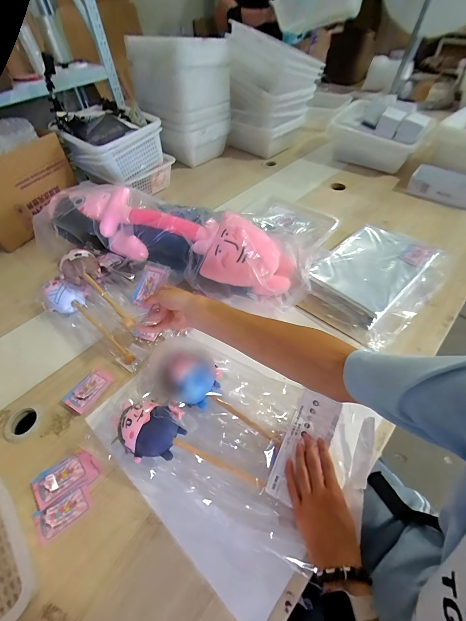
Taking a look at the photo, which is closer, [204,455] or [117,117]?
[204,455]

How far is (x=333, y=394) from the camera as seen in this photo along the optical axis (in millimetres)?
390

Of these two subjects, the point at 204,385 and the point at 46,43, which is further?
the point at 46,43

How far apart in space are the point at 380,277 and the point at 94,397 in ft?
2.287

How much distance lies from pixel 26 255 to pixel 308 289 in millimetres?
894

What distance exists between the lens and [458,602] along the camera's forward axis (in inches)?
9.91

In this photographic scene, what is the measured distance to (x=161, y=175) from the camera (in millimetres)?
1120

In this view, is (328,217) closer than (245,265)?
No

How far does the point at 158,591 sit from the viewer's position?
0.410 m

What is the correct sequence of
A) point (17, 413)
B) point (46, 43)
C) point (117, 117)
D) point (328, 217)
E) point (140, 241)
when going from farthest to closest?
point (46, 43) > point (117, 117) > point (328, 217) > point (140, 241) > point (17, 413)

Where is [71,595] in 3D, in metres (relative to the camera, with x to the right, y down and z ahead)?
(-0.229, 0.404, 0.409)

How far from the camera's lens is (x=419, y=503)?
52.5cm

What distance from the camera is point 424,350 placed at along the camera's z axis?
65.4 centimetres

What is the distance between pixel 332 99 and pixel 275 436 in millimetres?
1845

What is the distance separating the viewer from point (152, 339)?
678 mm

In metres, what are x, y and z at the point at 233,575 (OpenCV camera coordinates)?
(0.001, 0.377, 0.411)

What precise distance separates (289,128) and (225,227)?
115.3cm

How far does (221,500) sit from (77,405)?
33.5 cm

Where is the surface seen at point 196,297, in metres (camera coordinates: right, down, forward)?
(-0.063, -0.023, 0.503)

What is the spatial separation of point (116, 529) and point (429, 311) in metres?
0.793

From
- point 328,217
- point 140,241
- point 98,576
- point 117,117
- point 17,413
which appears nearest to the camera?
point 98,576

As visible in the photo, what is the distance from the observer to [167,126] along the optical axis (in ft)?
3.933

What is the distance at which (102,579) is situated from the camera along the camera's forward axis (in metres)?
0.421
